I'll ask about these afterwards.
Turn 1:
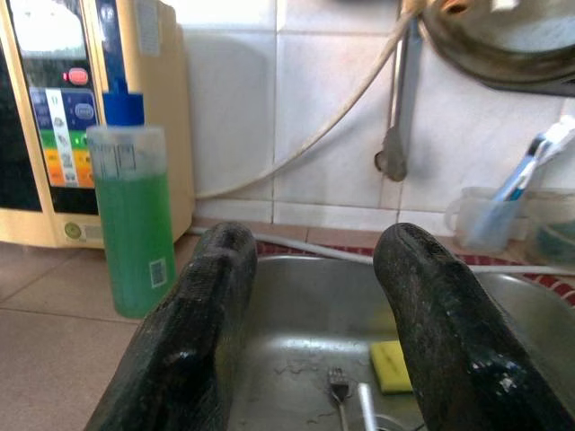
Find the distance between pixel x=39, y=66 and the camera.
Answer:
about 35.1 cm
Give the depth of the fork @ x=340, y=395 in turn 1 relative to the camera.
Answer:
about 45.1 cm
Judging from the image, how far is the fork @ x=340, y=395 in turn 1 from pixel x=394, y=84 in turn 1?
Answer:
about 40.3 cm
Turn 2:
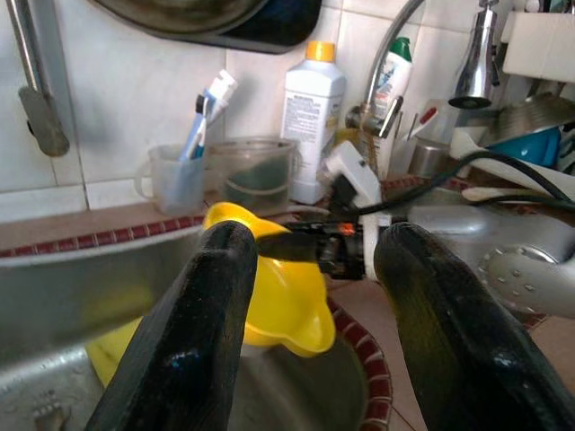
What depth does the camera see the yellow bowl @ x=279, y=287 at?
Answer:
about 34.5 cm
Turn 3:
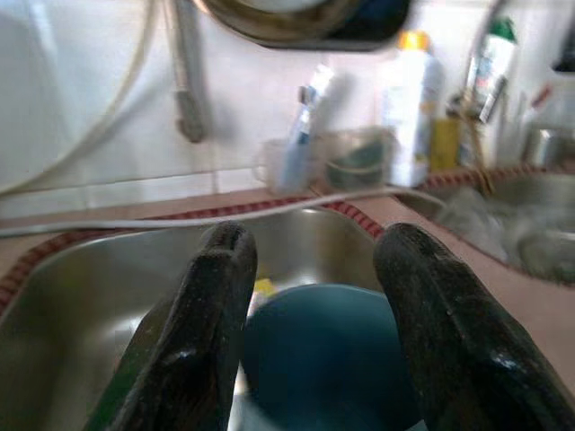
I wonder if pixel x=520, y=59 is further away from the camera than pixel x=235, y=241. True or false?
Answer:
true
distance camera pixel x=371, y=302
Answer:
about 18.0 cm
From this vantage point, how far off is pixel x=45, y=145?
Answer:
about 48.8 cm
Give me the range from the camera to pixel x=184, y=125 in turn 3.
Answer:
about 47.2 cm
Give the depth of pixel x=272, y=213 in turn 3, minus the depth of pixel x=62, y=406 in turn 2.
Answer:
13.1 cm
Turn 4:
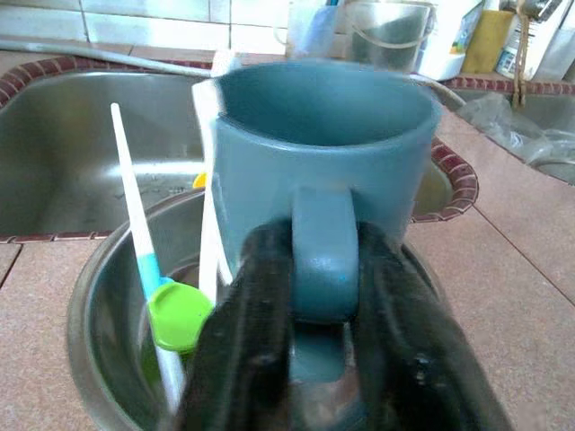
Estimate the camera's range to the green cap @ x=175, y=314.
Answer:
about 13.9 cm
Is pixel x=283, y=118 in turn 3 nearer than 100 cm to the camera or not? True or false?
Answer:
true
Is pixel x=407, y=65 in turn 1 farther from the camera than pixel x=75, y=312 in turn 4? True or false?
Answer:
true
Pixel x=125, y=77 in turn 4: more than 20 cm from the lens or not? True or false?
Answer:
true
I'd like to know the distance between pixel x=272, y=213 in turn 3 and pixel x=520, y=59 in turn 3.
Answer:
about 57.3 cm
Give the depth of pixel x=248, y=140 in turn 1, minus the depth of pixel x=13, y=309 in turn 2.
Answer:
15.5 cm
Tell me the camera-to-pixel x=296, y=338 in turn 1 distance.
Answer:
about 51.6 cm
